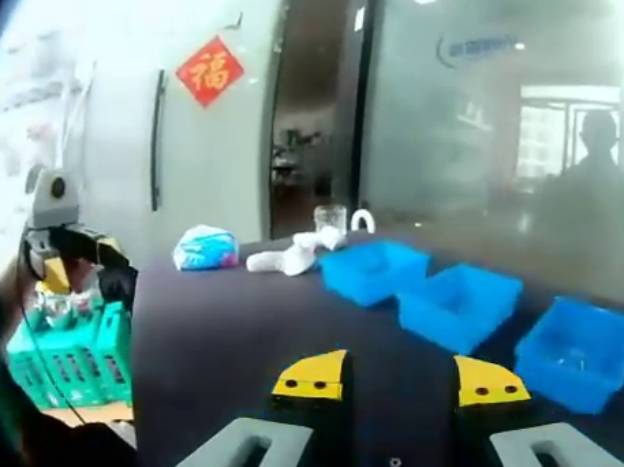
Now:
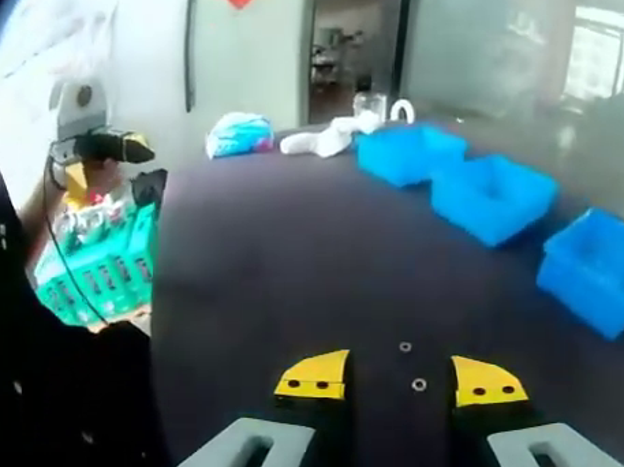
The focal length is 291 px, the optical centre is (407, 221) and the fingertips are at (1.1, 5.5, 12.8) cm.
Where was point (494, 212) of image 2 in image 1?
[464, 325]
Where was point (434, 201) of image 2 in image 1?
[402, 319]
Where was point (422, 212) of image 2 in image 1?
[392, 331]
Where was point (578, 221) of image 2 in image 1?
[546, 315]
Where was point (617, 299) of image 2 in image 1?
[595, 382]
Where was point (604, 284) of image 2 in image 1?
[580, 371]
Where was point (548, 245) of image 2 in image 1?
[519, 348]
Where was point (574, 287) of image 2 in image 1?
[550, 381]
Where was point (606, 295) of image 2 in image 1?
[584, 381]
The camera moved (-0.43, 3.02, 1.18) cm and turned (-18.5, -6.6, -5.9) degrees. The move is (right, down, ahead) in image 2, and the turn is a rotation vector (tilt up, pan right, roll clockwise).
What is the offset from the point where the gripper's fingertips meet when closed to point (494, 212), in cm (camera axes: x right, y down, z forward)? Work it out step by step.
Match in image 1: (464, 325)
Lens distortion: too large to triangulate
Depth by eye ≈ 30.8 cm
Right of the camera ≈ 9.6 cm
Down from the camera ≈ -1.0 cm
From the fingertips = (right, down, depth) - fingertips = (9.6, -1.0, 30.8) - (1.1, 5.5, 12.8) = (8.5, -6.5, 18.0) cm
If I closed now, would that point be between the fingertips? no
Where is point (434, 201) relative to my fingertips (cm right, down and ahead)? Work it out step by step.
Match in image 1: (402, 319)
Lens distortion: too large to triangulate
Depth by eye ≈ 37.8 cm
Right of the camera = (x - centre x) × depth / focal length = (434 - 407) × 37.8 / 291 = 3.5 cm
Down from the camera = (y - centre y) × depth / focal length = (201 - 221) × 37.8 / 291 = -2.6 cm
From the fingertips = (right, down, depth) - fingertips = (3.5, -2.6, 37.8) - (1.1, 5.5, 12.8) = (2.4, -8.1, 25.0) cm
If I closed now, would that point be between the fingertips? no
